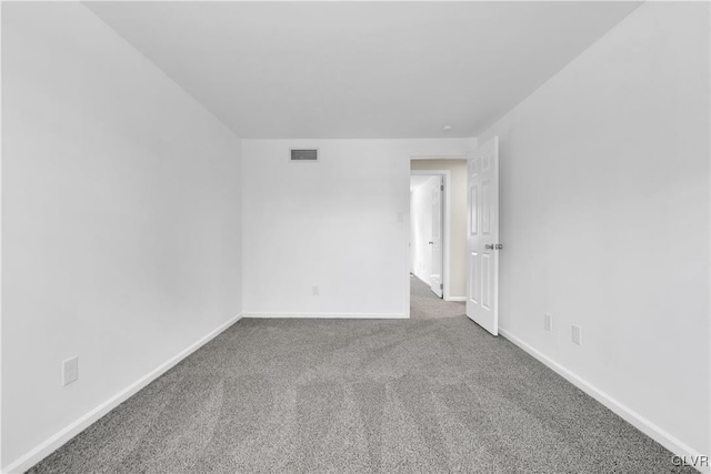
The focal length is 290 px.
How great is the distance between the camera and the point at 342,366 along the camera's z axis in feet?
7.38

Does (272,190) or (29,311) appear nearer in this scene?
(29,311)

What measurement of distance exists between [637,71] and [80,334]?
321 cm

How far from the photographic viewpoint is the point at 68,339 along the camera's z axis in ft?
4.75

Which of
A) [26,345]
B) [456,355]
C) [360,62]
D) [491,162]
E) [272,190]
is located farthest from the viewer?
[272,190]

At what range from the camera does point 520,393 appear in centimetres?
186

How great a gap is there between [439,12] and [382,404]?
86.8 inches

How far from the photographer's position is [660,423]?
56.2 inches

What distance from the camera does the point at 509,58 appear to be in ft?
6.47

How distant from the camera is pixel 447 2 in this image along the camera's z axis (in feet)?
4.92

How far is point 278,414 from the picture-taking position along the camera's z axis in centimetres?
163

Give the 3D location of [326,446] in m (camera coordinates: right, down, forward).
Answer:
(-0.14, 0.99, 1.39)

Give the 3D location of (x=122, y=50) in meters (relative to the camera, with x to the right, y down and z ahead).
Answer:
(-1.40, -1.13, 1.78)

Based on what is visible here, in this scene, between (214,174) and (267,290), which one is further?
(267,290)

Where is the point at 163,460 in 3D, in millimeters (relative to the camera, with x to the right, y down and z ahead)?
(-847, 987, 1302)

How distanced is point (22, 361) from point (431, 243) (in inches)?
203

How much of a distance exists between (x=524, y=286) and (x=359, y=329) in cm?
165

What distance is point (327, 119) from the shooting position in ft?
9.88

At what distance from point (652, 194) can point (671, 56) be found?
649mm

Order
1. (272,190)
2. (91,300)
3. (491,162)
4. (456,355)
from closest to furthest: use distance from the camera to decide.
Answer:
(91,300)
(456,355)
(491,162)
(272,190)

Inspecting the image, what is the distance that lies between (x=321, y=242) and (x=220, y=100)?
183 cm

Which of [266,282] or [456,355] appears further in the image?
[266,282]

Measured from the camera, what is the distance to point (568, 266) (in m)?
2.06
